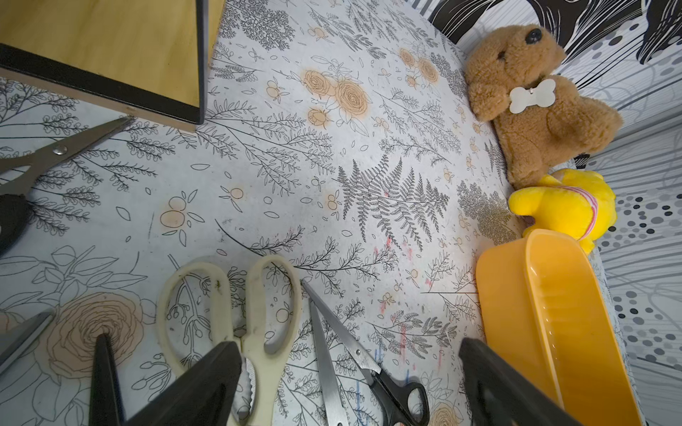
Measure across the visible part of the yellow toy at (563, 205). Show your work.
Actual size ≈ 16.6 cm
Endpoints: (514, 192), (616, 219)
Size in the image = √((616 - 514)² + (219 - 192)²) = 106 px
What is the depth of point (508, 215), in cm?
36.3
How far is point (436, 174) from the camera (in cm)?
30.2
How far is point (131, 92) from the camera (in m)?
0.15
